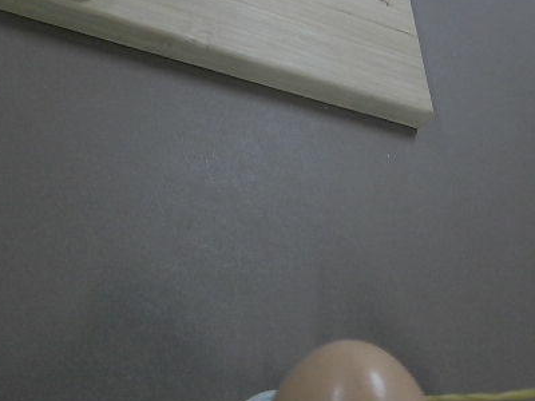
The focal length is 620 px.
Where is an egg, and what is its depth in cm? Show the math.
Pixel: (347, 386)
Endpoints: (280, 385), (417, 385)
Size in pixels = 417 − 280 = 137 px
True size ≈ 3.4 cm
Depth = focal length × true size ÷ size in pixels = 620 × 3.4 ÷ 137 = 15.4 cm
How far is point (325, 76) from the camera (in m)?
0.334
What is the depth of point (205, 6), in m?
0.324
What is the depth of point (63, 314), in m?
0.220
